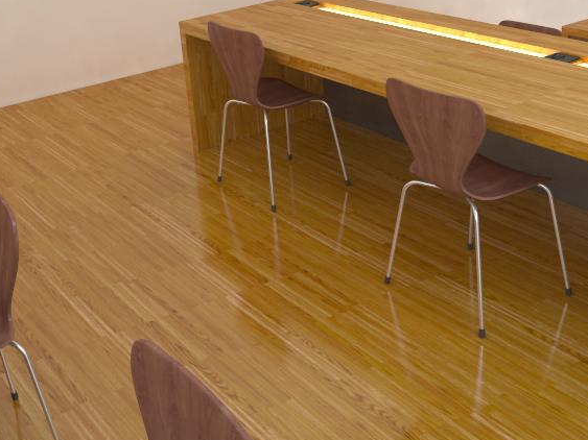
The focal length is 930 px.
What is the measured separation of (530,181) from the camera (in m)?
2.72

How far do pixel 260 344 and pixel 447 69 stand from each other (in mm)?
1087

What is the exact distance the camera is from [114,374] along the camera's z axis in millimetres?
2634

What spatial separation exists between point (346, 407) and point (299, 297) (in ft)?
1.92

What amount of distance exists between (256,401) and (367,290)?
0.65 m

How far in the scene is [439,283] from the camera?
3.00 m

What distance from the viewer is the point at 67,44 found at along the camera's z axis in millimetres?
5209

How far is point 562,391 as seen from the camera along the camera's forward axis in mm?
2463

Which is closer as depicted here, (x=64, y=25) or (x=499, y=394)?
(x=499, y=394)

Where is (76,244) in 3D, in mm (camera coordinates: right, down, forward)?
(-810, 93, 3420)

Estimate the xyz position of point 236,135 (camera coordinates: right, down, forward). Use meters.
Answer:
(-0.27, -0.40, 4.32)

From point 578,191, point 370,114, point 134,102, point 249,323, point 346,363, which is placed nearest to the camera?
point 346,363

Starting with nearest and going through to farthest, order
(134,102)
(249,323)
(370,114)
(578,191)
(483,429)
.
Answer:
1. (483,429)
2. (249,323)
3. (578,191)
4. (370,114)
5. (134,102)

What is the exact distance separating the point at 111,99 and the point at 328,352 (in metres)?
2.84

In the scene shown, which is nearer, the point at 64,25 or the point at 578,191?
the point at 578,191

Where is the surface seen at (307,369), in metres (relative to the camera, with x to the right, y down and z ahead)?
(0.04, 0.41, 2.61)

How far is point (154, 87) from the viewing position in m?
5.24

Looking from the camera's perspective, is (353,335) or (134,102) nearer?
(353,335)

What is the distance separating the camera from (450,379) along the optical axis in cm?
253

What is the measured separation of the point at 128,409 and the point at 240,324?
19.2 inches

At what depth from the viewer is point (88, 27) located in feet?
17.2

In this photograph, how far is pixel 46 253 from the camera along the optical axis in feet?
11.0

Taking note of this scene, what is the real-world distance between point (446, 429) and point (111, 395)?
89cm
